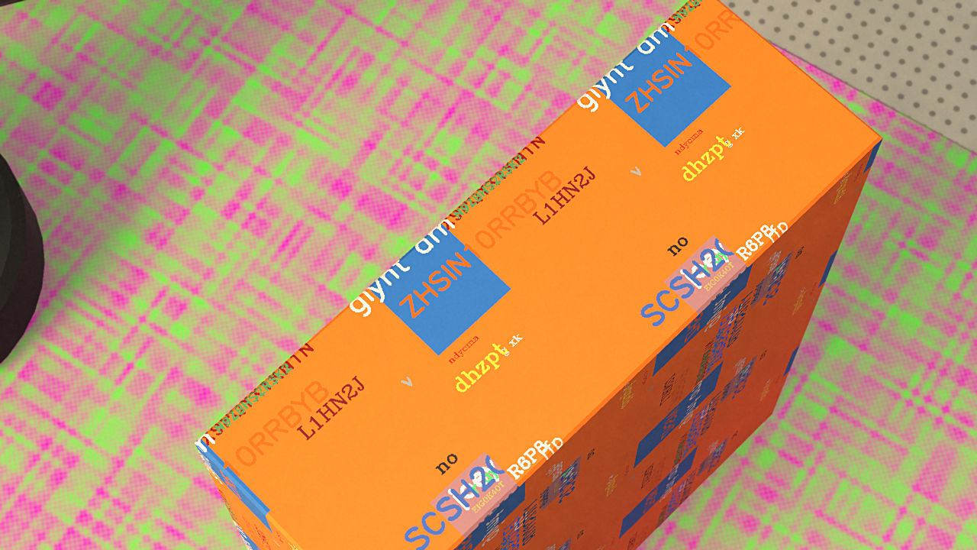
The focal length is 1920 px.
### How far would I have to move to get from the spot at pixel (280, 441) to the spot at pixel (451, 415) in a straight line? In cm, please. No need to be exact. Use a full sentence.
The actual distance between the spot at pixel (280, 441) and the spot at pixel (451, 415) is close to 4 cm.

### Work out how far the spot at pixel (858, 11) is from the camera's viewpoint. In cm, please. No need to be exact. Use a full sentence.
The spot at pixel (858, 11) lies at roughly 154 cm from the camera.

### Tell me if the spot at pixel (546, 393) is nearer to the camera than 60 cm.
yes

### The spot at pixel (546, 393) from the spot at pixel (858, 11), distance? In cm, please. No need to be exact. Use a full sentence.
From the spot at pixel (546, 393) to the spot at pixel (858, 11) it is 117 cm.

### So how far away from us is the spot at pixel (611, 323) in this picture? In cm, please. No need to be exact. Use a full sentence.
From the lens, the spot at pixel (611, 323) is about 44 cm away.

### How far away from the viewer does the spot at pixel (652, 435) sit? In cm, please. No need to be exact. Use a full sentence.
By my estimate, the spot at pixel (652, 435) is 50 cm from the camera.

